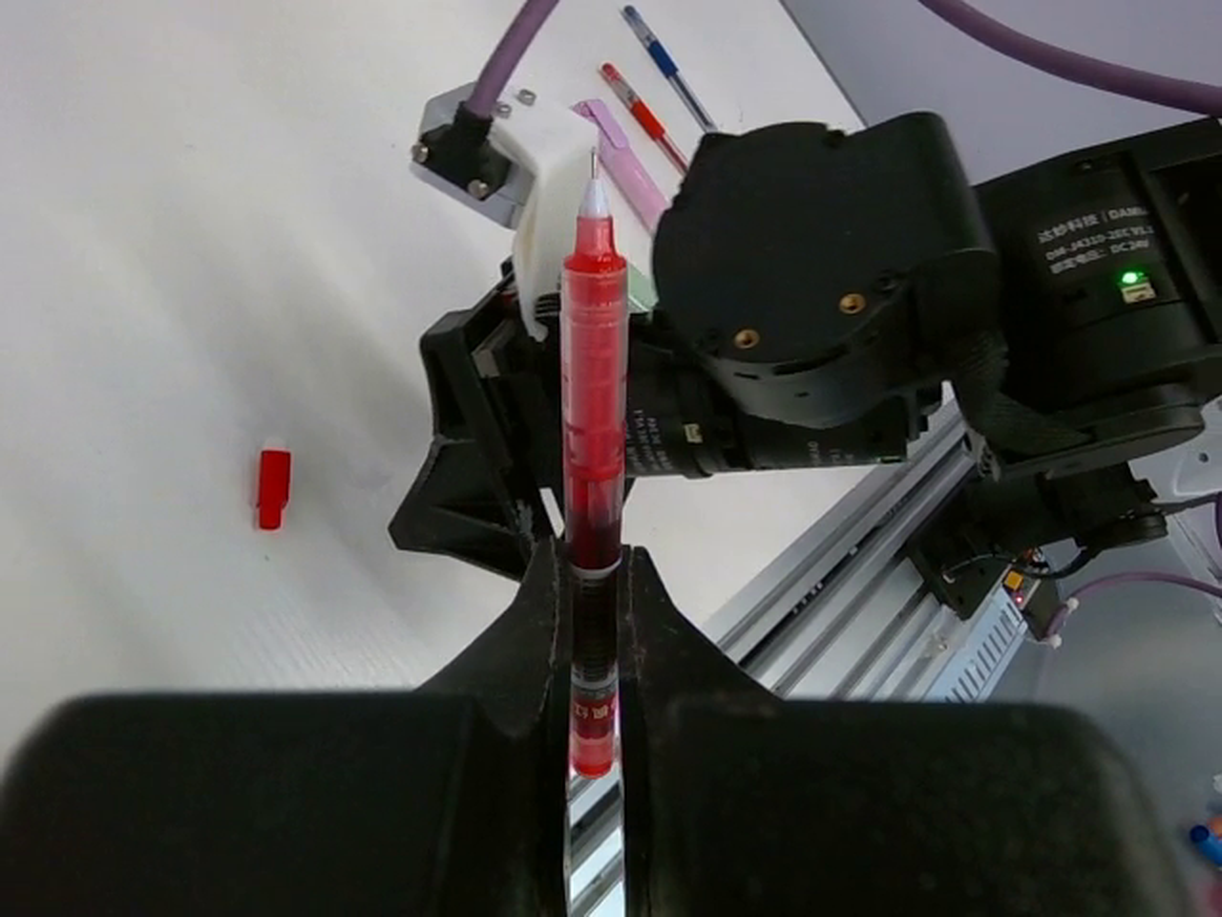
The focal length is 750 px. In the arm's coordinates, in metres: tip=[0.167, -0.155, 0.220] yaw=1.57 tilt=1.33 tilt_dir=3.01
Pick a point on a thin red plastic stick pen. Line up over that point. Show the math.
Thin red plastic stick pen: at (594, 365)
Going straight down, the gripper lands at: (364, 690)
Offset right in the image ~ -0.029 m (measured in the arm's xy plane; from this camera angle, the point appears right of the landing spot)
Offset up in the image ~ 0.010 m
Image right, in the arm's axes = (cos(yaw), sin(yaw)) = (cos(1.57), sin(1.57)) = (0.001, 1.000)
Image up, in the arm's axes = (-sin(yaw), cos(yaw)) = (-1.000, 0.001)
Move = offset right * image right + offset up * image up = -0.029 * (0.001, 1.000) + 0.010 * (-1.000, 0.001) = (-0.010, -0.029) m
Goal = tip + move = (0.167, -0.155) + (-0.010, -0.029) = (0.157, -0.184) m
Distance to move = sqrt((-0.010)**2 + (-0.029)**2) = 0.031 m
Already lined up (within 0.02 m)? 0.031 >= 0.02, so no
